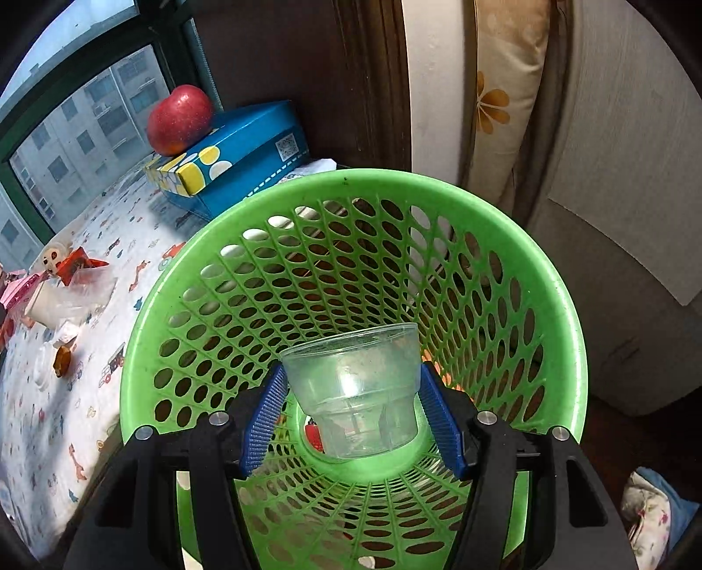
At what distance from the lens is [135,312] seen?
0.223 meters

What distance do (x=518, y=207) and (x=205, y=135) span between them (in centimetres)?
74.9

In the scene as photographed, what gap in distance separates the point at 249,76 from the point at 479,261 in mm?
366

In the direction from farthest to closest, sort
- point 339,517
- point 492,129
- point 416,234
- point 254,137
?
point 492,129 > point 254,137 > point 416,234 > point 339,517

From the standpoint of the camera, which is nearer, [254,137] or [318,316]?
[254,137]

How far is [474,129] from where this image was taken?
42.1cm

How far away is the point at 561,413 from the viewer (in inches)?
3.36

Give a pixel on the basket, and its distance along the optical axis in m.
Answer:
[566, 315], 0.106 m

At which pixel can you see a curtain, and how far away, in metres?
[496, 101], 0.328 metres

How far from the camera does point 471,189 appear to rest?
0.549m

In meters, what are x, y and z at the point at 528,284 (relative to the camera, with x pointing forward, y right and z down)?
(0.132, 0.104, -0.008)

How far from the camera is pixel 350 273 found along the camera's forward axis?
10.82 inches

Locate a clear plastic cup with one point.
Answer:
[356,386]

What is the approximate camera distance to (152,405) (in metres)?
0.124

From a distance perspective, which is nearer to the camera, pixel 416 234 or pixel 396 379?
pixel 396 379

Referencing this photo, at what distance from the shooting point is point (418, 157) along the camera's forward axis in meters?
0.388

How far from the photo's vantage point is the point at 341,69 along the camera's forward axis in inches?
7.43

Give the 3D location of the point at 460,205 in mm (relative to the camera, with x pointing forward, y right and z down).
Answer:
(165, 74, -63)

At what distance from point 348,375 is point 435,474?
16.5 cm

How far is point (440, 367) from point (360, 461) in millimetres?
149
